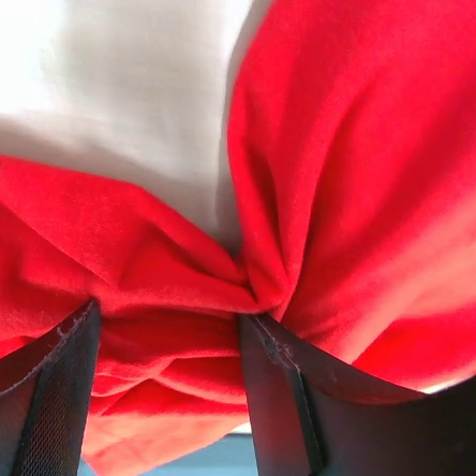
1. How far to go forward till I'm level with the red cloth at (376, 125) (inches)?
0.7 inches.
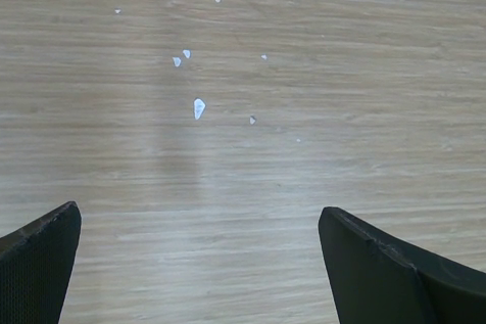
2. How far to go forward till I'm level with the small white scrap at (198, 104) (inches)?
6.6 inches.
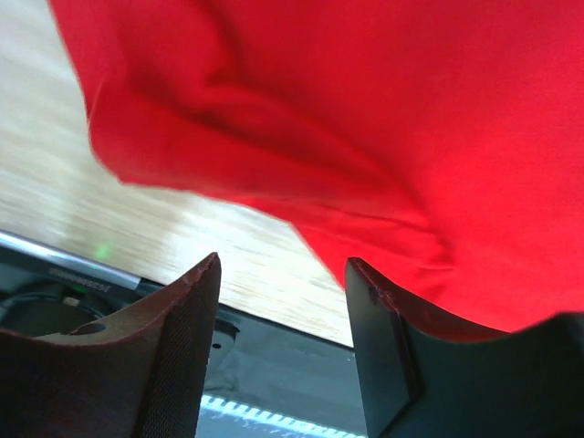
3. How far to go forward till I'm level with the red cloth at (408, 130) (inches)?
1.8 inches.
